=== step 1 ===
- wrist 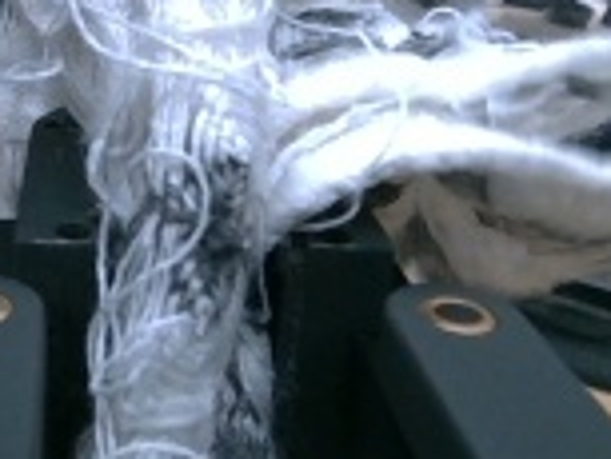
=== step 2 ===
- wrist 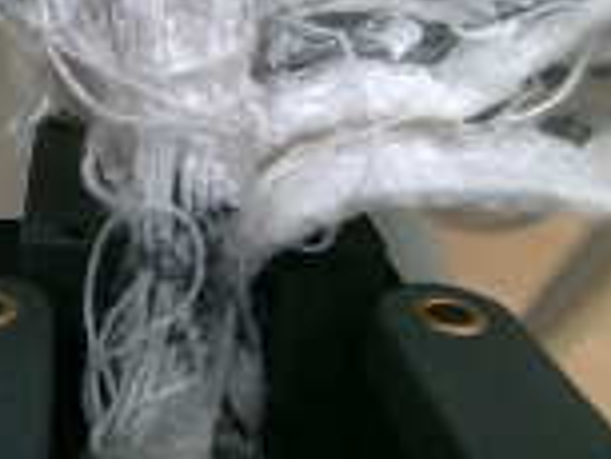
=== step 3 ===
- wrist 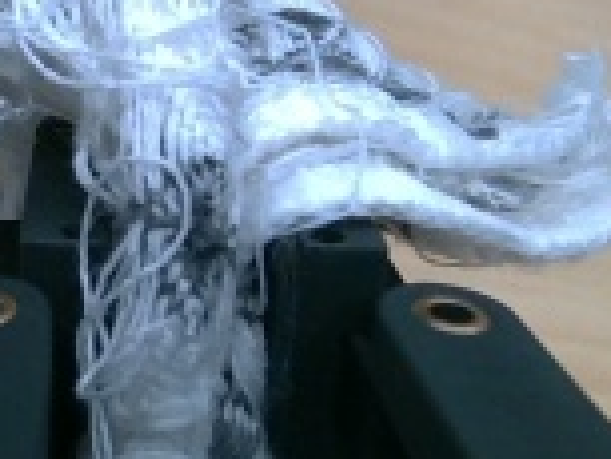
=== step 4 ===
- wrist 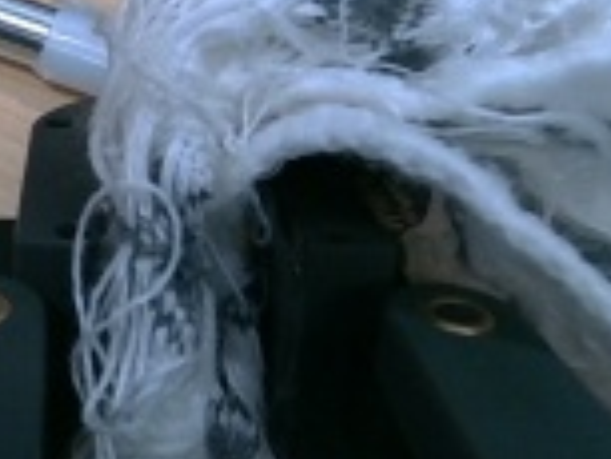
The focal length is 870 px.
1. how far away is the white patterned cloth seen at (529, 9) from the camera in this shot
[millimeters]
92 mm.
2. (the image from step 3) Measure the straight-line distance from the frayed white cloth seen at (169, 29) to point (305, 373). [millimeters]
35 mm.
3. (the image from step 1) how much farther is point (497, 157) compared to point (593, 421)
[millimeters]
31 mm.
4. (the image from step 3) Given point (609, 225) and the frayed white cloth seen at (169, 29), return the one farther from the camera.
Point (609, 225).
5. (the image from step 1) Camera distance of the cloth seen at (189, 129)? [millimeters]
82 mm.
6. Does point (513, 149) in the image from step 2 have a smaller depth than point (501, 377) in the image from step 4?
No.
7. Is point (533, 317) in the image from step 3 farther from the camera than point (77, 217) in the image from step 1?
Yes.
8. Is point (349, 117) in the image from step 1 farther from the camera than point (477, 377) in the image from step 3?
Yes.
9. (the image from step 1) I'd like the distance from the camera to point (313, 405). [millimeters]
85 mm.
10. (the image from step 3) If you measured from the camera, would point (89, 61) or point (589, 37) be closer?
Point (89, 61).
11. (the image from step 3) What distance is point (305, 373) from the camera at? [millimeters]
83 mm.
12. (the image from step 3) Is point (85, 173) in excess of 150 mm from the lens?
No.
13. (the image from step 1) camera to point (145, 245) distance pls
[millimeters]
80 mm.
